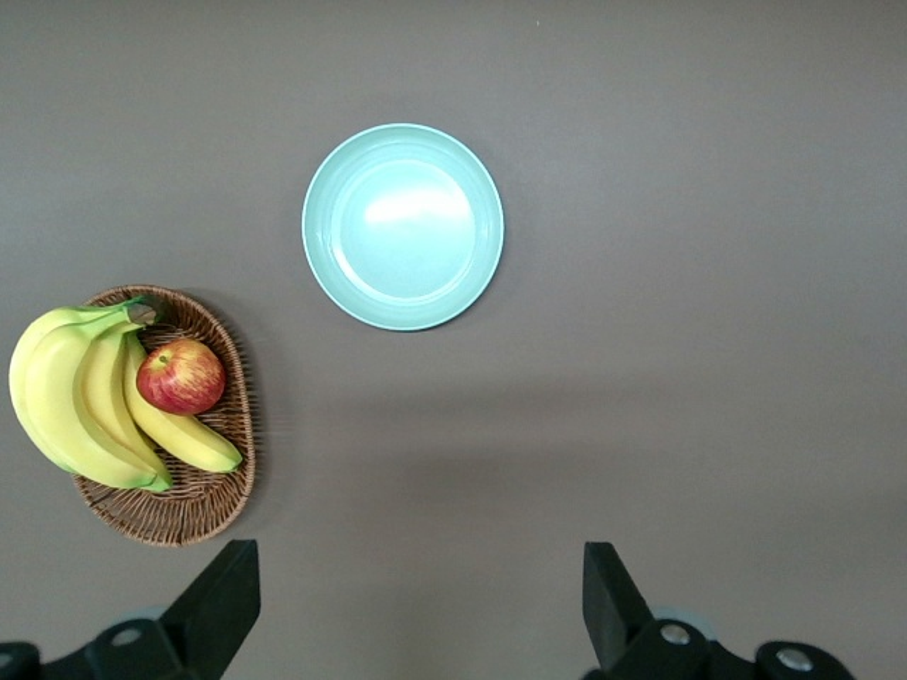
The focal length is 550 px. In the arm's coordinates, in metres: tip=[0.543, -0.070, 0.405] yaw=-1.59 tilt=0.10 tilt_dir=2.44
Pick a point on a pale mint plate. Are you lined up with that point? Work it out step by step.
Pale mint plate: pixel (401, 208)
Spot straight below the gripper: (473, 340)
Error right in the picture ≈ -0.071 m
Error up in the picture ≈ 0.135 m
Picture right, in the arm's axes = (cos(yaw), sin(yaw)) = (cos(-1.59), sin(-1.59)) = (-0.019, -1.000)
Picture up, in the arm's axes = (-sin(yaw), cos(yaw)) = (1.000, -0.019)
Move = error right × picture right + error up × picture up = -0.071 × (-0.019, -1.000) + 0.135 × (1.000, -0.019) = (0.136, 0.068) m
New position = tip + move = (0.543, -0.070) + (0.136, 0.068) = (0.679, -0.002) m
Length of the move = √(0.136² + 0.068²) = 0.152 m
Lined up (within 0.02 m)? 0.152 ≥ 0.02, so no
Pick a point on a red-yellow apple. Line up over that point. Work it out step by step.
Red-yellow apple: pixel (180, 378)
Spot straight below the gripper: (473, 340)
Error right in the picture ≈ -0.278 m
Error up in the picture ≈ -0.024 m
Picture right, in the arm's axes = (cos(yaw), sin(yaw)) = (cos(-1.59), sin(-1.59)) = (-0.019, -1.000)
Picture up, in the arm's axes = (-sin(yaw), cos(yaw)) = (1.000, -0.019)
Move = error right × picture right + error up × picture up = -0.278 × (-0.019, -1.000) + (-0.024) × (1.000, -0.019) = (-0.019, 0.278) m
New position = tip + move = (0.543, -0.070) + (-0.019, 0.278) = (0.524, 0.208) m
Length of the move = √((-0.019)² + 0.278²) = 0.279 m
Lined up before moving (within 0.02 m)? 0.279 ≥ 0.02, so no
